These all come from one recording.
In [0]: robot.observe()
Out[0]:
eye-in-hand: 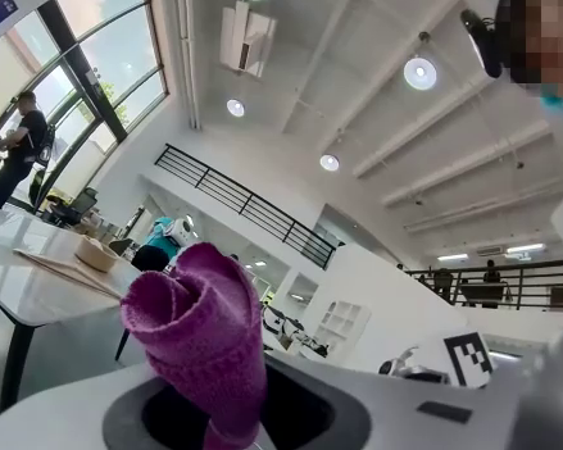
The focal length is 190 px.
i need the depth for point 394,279 Roughly 11.7 ft
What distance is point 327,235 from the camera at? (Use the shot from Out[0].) Roughly 24.1 ft
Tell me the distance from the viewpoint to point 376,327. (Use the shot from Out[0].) Roughly 10.3 ft
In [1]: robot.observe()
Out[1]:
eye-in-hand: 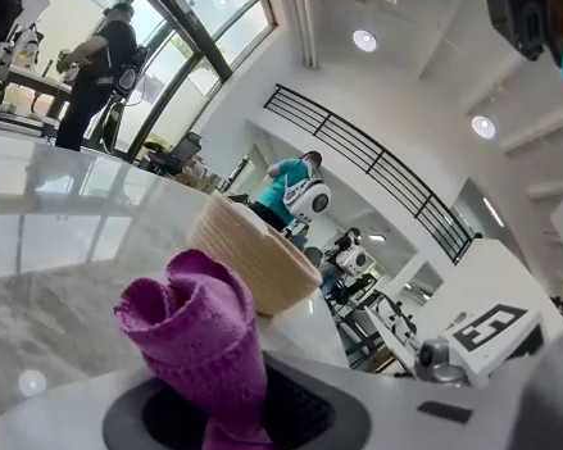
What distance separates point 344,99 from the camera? Roughly 15.5 ft
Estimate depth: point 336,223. Roughly 23.6 ft
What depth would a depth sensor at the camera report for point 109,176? Roughly 0.9 ft
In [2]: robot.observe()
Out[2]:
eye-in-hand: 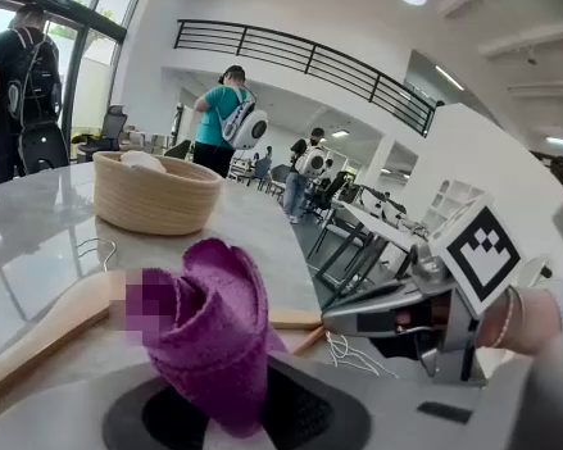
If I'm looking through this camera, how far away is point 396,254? Roughly 10.8 ft
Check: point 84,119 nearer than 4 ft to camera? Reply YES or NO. NO
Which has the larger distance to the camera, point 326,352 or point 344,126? Point 344,126
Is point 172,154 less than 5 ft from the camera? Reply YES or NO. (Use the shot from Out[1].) NO
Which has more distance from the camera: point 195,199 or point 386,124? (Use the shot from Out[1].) Point 386,124
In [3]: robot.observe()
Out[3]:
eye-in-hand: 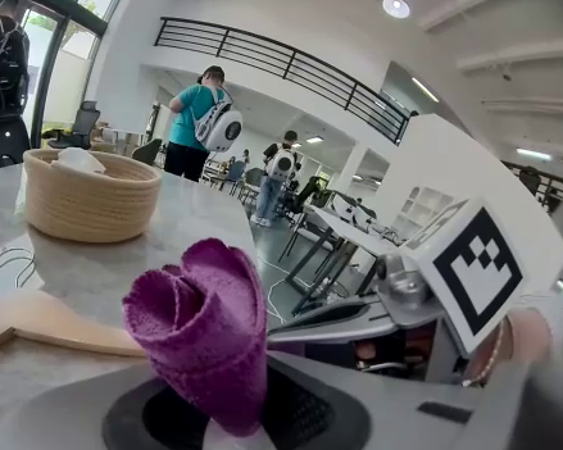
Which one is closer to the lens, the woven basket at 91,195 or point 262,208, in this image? The woven basket at 91,195
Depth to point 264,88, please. Roughly 12.6 ft
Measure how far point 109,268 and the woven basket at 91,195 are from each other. Roughly 0.3 ft
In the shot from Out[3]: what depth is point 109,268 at Roughly 0.5 ft
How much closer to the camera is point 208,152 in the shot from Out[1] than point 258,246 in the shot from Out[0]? 3.6 ft
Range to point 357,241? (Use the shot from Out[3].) Roughly 4.1 ft
